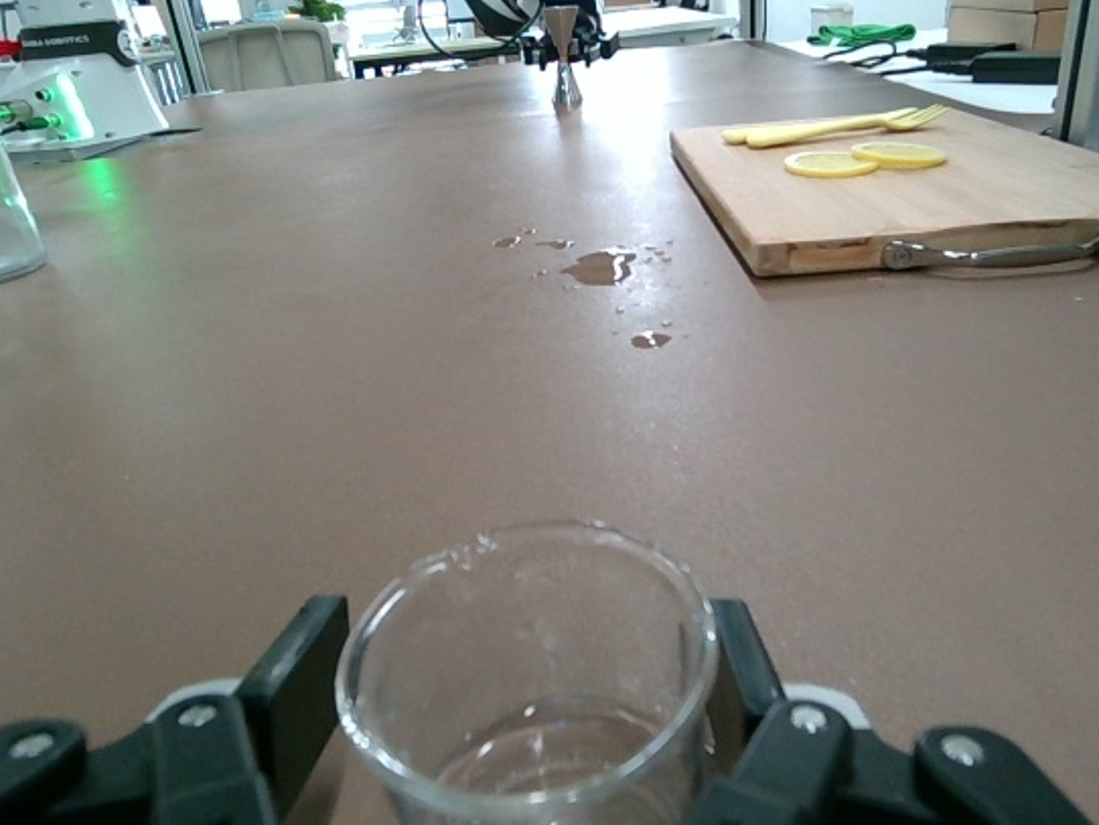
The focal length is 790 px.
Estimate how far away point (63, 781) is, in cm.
9.9
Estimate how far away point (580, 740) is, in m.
0.147
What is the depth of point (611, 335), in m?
0.329
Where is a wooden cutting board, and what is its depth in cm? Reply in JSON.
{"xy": [1014, 187], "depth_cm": 42.2}
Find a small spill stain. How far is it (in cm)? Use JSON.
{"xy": [605, 266], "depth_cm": 41.2}
